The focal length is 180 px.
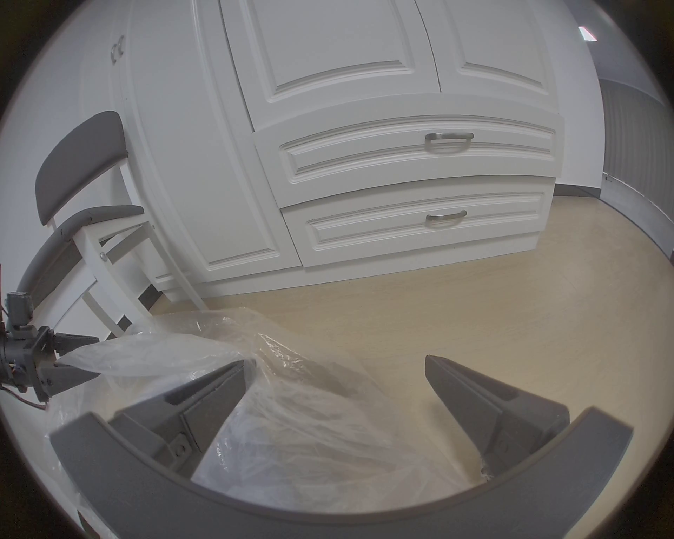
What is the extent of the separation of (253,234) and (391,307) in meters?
0.41

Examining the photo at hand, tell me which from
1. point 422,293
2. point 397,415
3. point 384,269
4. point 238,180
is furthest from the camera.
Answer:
point 384,269

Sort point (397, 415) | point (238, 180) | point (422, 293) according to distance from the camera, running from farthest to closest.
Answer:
point (422, 293), point (238, 180), point (397, 415)

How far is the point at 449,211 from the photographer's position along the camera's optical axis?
39.1cm

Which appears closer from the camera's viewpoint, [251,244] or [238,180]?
[238,180]

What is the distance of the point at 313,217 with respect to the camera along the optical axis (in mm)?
429

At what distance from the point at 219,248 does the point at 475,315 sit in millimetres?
714

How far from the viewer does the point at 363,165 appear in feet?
1.12

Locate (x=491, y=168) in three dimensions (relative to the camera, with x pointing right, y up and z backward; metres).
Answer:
(0.354, 0.230, -0.305)

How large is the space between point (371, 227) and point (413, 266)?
0.614ft

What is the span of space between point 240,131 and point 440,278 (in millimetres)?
617

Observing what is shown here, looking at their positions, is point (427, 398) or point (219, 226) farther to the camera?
point (219, 226)

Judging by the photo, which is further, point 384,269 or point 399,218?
point 384,269

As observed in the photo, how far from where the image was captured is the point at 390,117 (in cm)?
27.9

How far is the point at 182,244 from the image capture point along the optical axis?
49.5 cm

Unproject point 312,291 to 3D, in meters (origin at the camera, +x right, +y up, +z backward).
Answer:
(-0.073, -0.067, -0.556)

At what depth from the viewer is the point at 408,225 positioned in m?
0.43

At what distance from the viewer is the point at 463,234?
42.5cm

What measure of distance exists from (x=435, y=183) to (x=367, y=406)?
473 mm

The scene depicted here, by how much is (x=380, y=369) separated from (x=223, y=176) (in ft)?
1.82

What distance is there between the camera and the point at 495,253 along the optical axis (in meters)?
0.46

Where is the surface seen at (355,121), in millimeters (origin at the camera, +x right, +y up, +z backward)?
(35, 284, -290)

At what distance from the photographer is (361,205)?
405mm
